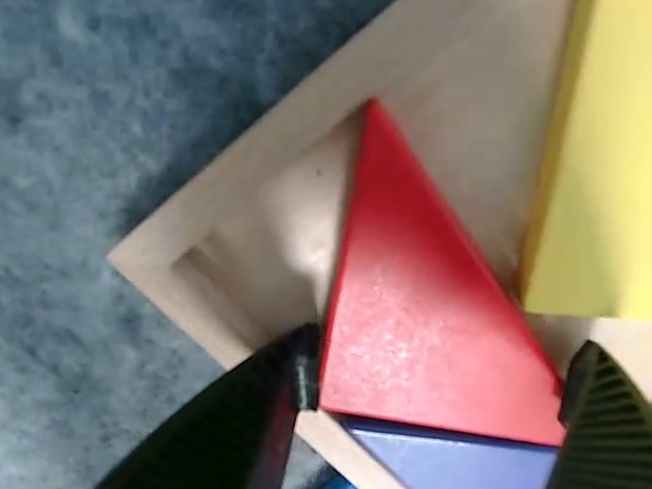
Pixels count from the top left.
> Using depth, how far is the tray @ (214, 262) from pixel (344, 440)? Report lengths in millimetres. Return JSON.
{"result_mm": 53}
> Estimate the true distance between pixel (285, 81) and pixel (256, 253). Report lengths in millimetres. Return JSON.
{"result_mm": 35}
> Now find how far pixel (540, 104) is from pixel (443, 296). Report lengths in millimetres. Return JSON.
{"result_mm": 41}
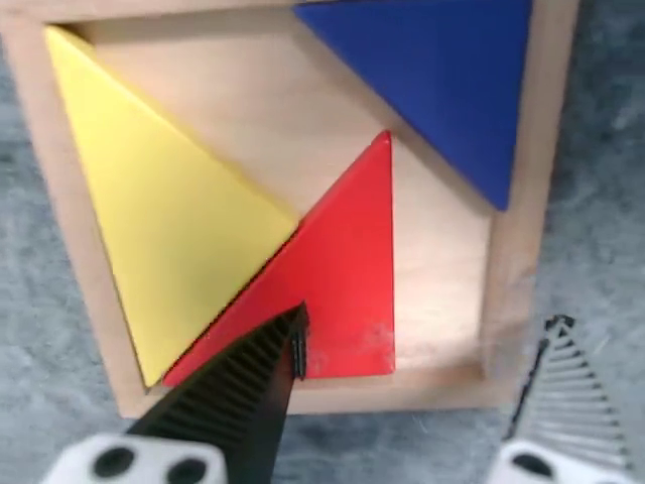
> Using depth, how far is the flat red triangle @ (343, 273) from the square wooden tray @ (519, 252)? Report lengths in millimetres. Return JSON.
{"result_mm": 48}
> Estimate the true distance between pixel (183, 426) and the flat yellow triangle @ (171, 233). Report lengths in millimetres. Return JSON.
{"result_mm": 52}
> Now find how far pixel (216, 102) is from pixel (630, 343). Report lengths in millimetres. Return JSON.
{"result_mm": 136}
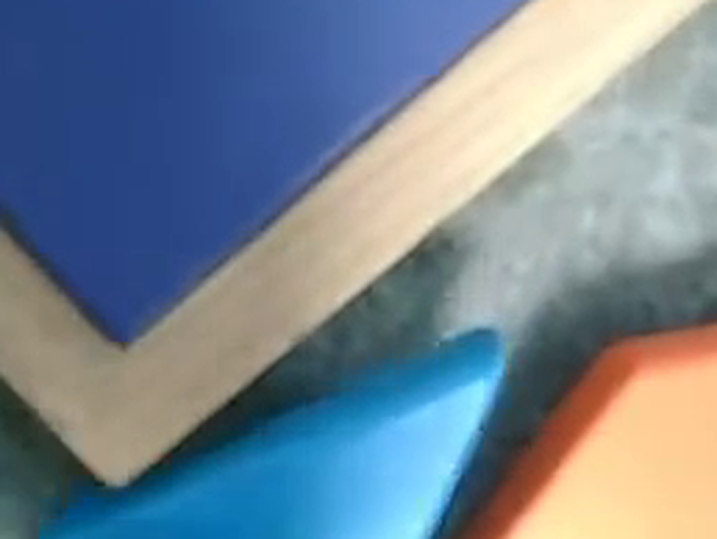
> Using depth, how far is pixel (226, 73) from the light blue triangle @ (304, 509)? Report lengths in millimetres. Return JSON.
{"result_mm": 40}
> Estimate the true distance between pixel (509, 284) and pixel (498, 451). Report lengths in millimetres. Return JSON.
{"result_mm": 17}
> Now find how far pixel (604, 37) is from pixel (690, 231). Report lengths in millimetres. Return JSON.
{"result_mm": 23}
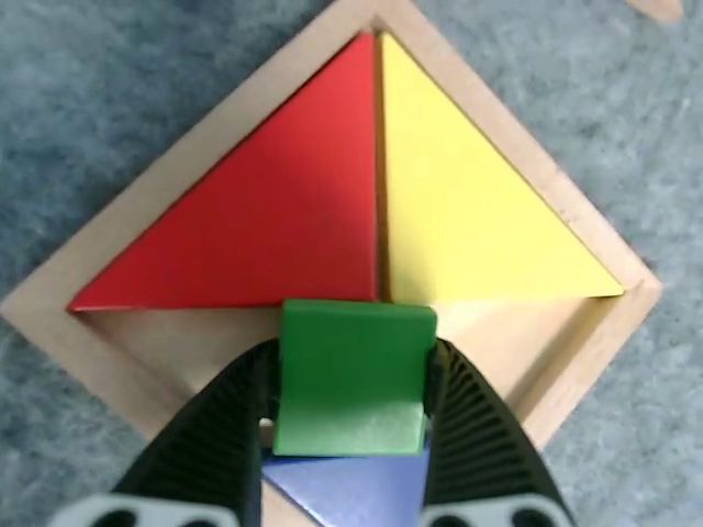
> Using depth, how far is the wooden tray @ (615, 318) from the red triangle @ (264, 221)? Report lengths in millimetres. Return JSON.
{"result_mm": 101}
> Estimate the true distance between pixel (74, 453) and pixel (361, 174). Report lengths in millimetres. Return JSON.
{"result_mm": 93}
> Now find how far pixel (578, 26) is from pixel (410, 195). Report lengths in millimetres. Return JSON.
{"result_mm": 78}
